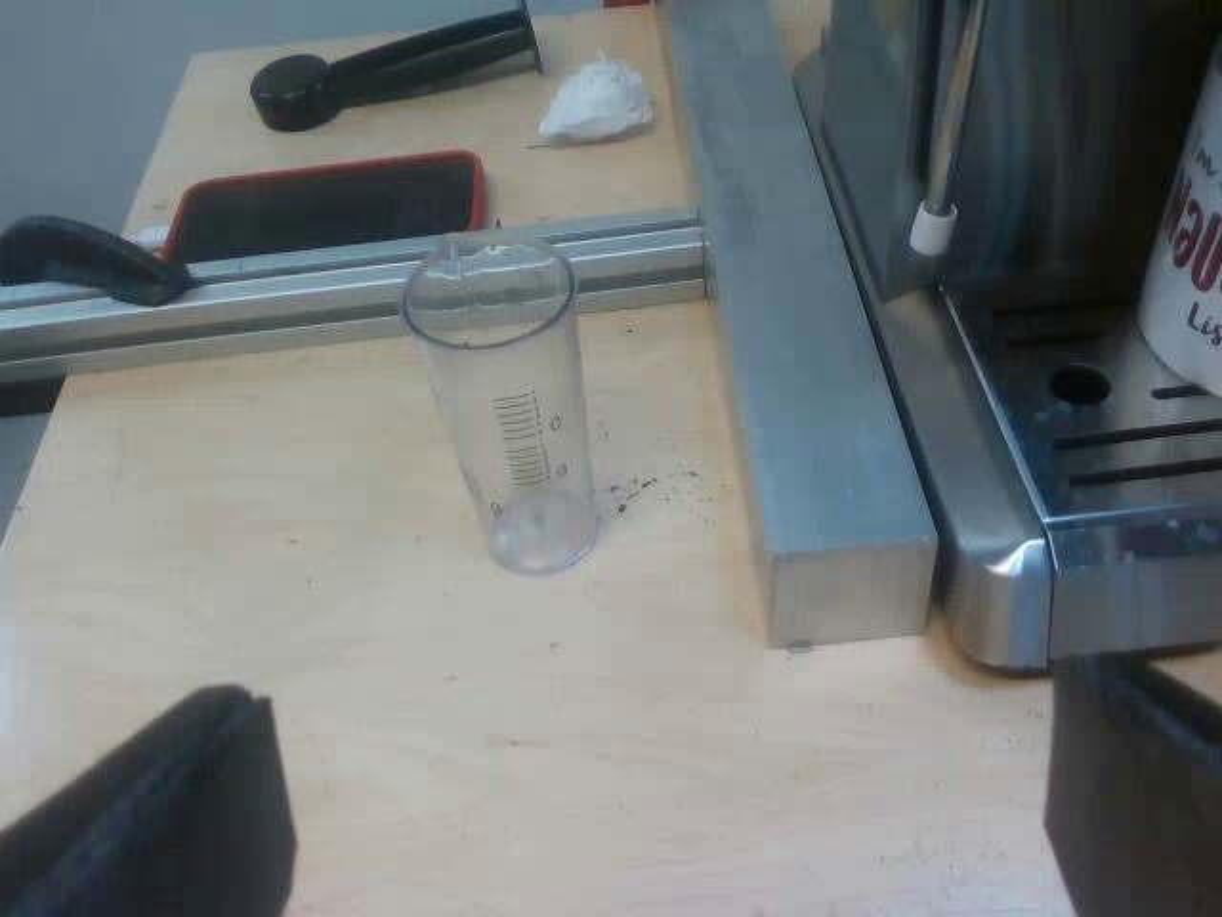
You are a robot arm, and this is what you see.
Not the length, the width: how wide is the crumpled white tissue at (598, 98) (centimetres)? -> Roughly 5 centimetres
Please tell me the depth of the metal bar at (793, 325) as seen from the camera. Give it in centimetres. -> Roughly 41 centimetres
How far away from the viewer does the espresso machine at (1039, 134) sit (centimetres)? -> Roughly 37 centimetres
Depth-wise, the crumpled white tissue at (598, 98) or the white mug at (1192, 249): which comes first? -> The white mug
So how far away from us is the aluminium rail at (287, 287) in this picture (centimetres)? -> Roughly 49 centimetres
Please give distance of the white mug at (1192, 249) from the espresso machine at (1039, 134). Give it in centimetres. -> Roughly 6 centimetres
